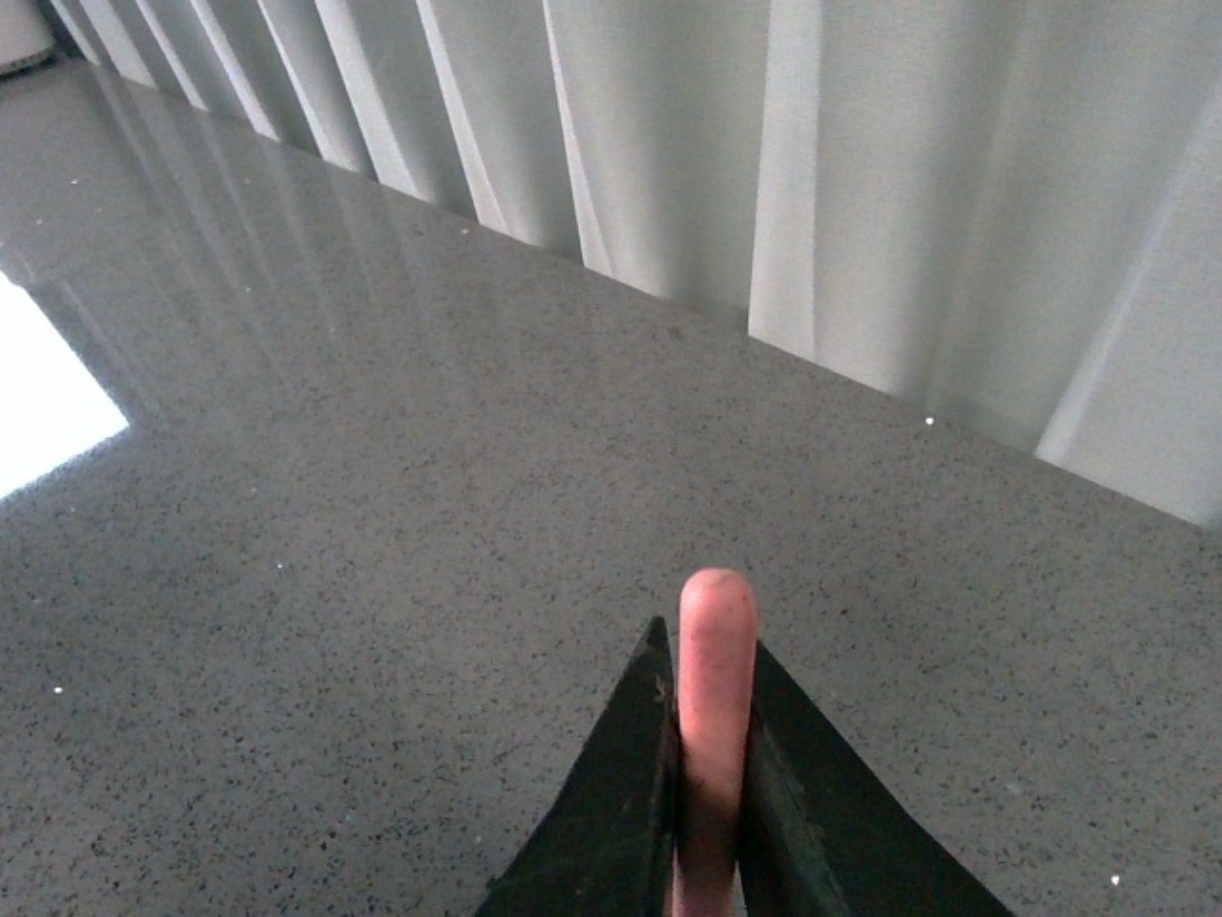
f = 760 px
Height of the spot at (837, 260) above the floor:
8 centimeters.
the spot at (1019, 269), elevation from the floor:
7 centimeters.
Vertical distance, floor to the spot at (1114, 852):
0 centimeters.
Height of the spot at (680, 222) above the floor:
6 centimeters.
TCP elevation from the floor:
23 centimeters.
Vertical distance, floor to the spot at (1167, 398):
6 centimeters.
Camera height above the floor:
31 centimeters.
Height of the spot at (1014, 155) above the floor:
13 centimeters.
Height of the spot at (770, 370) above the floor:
0 centimeters.
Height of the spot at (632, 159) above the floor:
11 centimeters.
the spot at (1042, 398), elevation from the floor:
2 centimeters.
